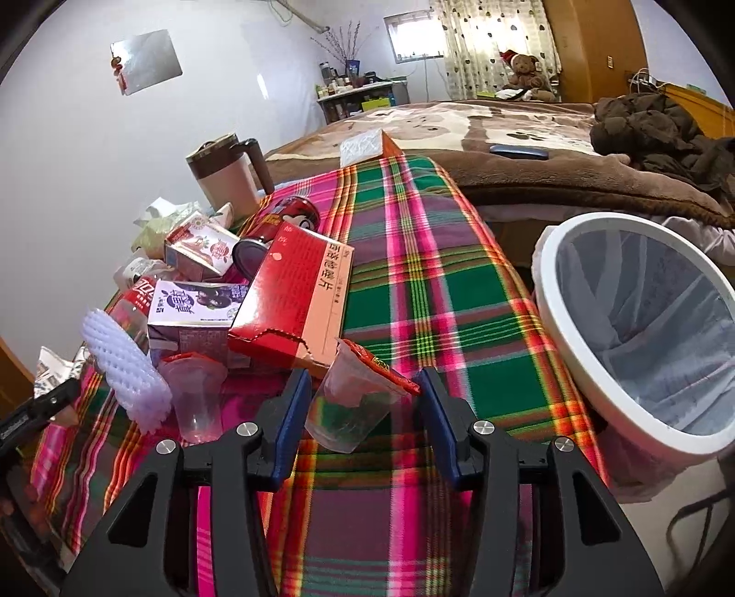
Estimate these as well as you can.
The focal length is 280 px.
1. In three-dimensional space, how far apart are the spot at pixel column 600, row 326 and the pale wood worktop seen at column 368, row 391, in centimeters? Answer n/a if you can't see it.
n/a
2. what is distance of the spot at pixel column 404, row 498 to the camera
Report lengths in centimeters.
~9.7 cm
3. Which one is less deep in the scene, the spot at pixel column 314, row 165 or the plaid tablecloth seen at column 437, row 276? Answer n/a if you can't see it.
The plaid tablecloth seen at column 437, row 276
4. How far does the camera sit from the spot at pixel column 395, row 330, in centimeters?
~16.8 cm
